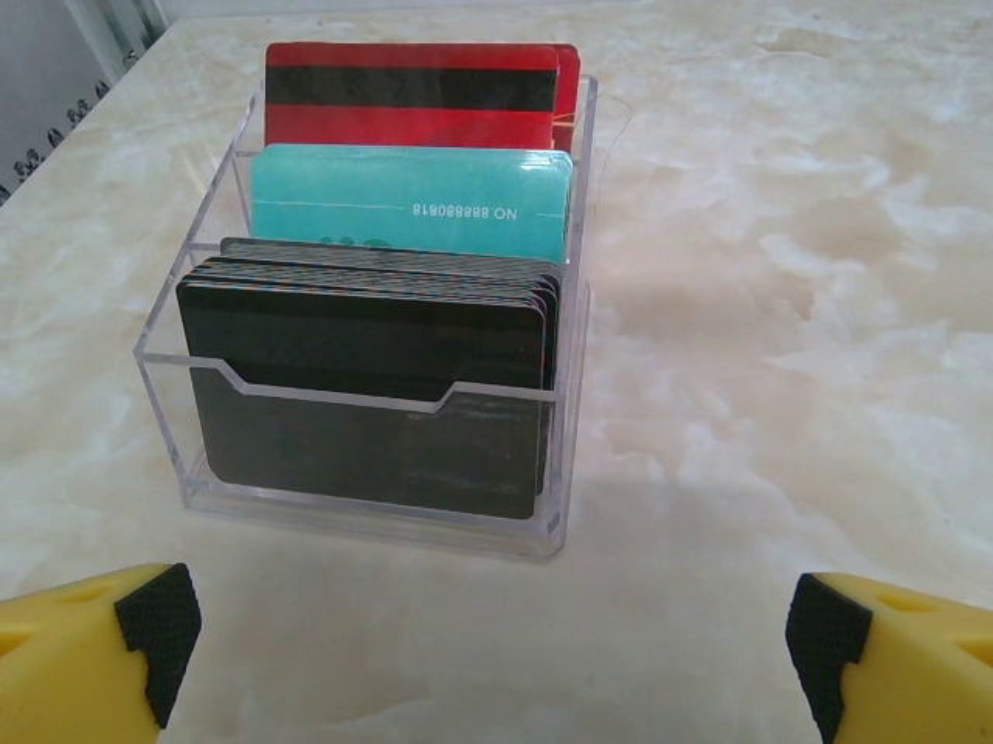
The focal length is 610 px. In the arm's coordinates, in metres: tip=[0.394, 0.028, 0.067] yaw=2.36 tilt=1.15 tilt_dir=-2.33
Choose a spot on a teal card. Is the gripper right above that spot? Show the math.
Teal card: pixel (456, 200)
Spot straight below the gripper: (502, 686)
Gap right in the picture ≈ -0.010 m
Gap up in the picture ≈ 0.100 m
Picture right, in the arm's axes = (cos(yaw), sin(yaw)) = (cos(2.36), sin(2.36)) = (-0.710, 0.704)
Picture up, in the arm's axes = (-sin(yaw), cos(yaw)) = (-0.704, -0.710)
Move = gap right × picture right + gap up × picture up = -0.010 × (-0.710, 0.704) + 0.100 × (-0.704, -0.710) = (-0.063, -0.078) m
New position = tip + move = (0.394, 0.028) + (-0.063, -0.078) = (0.331, -0.050) m
Length of the move = √((-0.063)² + (-0.078)²) = 0.100 m
Lined up (within 0.02 m)? 0.100 ≥ 0.02, so no
